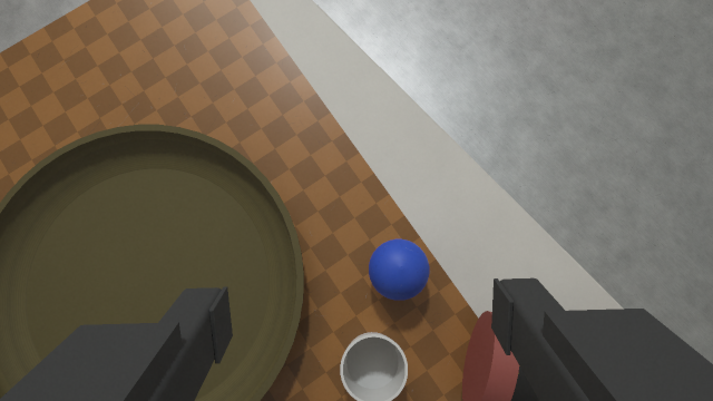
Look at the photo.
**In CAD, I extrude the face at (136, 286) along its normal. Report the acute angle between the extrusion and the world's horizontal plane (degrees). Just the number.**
90

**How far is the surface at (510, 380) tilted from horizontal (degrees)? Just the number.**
6

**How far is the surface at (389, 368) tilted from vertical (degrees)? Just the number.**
89

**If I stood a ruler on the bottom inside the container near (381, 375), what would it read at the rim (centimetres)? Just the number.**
3.2

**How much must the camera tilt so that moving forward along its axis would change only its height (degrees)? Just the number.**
11

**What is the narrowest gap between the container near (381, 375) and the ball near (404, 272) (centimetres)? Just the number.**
2.3

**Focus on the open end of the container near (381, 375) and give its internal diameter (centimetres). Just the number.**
3.7

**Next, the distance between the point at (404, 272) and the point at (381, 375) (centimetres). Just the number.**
7.7

